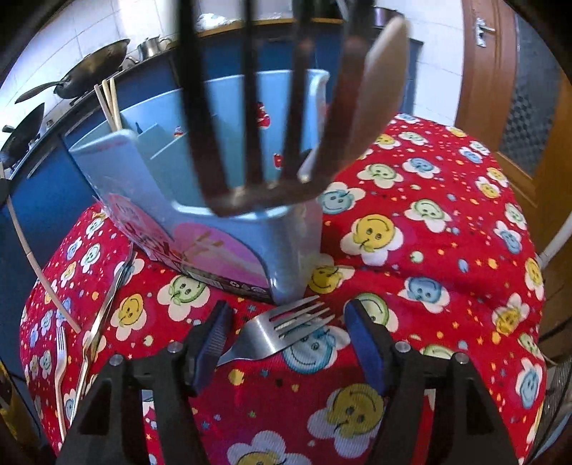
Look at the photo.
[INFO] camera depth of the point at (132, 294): 13.8cm.
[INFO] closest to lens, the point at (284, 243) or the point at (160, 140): The point at (284, 243).
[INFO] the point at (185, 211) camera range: 7.6cm.
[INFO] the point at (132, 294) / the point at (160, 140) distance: 12.0cm.
